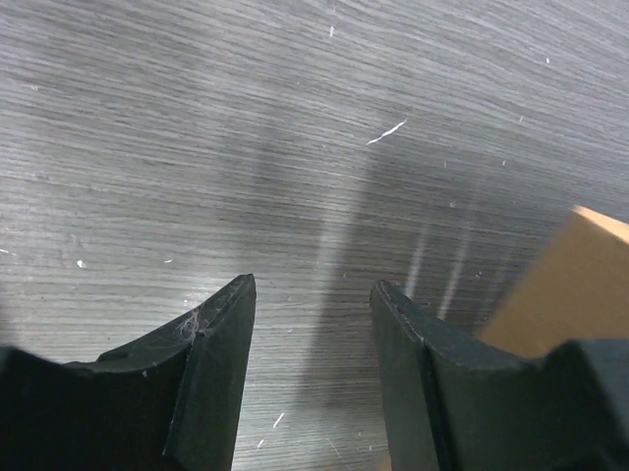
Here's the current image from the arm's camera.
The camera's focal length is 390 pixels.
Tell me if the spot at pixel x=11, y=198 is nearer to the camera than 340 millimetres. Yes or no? Yes
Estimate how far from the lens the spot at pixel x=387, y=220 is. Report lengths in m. That's 0.214 metres.
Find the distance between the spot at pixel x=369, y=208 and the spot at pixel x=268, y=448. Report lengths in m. That's roughly 0.154 metres.
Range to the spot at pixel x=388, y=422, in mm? I'd say 112 millimetres.
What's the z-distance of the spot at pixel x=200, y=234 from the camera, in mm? It's about 182 millimetres away.
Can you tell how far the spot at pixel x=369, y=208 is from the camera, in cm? It's about 20.8 centimetres away.
